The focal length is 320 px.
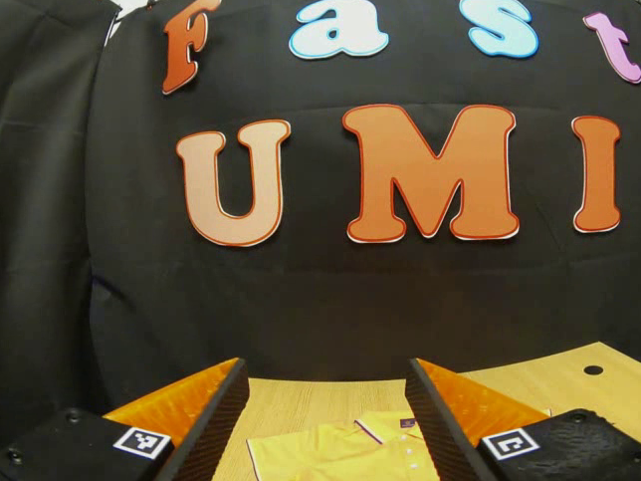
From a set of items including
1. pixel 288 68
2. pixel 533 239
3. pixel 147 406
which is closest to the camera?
pixel 147 406

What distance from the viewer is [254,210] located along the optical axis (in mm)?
737

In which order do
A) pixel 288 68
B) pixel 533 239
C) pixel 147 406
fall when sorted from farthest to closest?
pixel 288 68, pixel 533 239, pixel 147 406

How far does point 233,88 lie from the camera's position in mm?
739

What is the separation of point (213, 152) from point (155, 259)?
1.148ft

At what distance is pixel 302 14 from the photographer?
0.716 meters

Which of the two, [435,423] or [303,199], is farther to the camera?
[303,199]

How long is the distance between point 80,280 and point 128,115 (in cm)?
55.8

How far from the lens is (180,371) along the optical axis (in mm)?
767

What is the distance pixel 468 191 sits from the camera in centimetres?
63.0

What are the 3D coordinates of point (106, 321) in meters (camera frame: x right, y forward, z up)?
(-0.582, 0.698, -0.257)

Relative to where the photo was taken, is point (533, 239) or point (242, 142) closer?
point (533, 239)

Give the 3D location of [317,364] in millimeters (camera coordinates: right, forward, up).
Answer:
(-10, 752, -359)

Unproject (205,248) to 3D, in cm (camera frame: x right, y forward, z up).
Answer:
(-28.8, 76.3, -2.5)

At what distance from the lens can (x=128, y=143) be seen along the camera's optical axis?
75.4 cm

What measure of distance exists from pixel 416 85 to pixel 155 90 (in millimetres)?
753

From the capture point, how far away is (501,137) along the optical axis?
594mm

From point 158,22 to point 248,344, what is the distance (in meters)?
1.278

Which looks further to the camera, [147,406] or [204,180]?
[204,180]

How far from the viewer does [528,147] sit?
0.591m

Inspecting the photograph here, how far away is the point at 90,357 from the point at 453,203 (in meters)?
1.017

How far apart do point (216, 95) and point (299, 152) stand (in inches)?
12.48

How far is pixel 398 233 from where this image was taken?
2.233ft
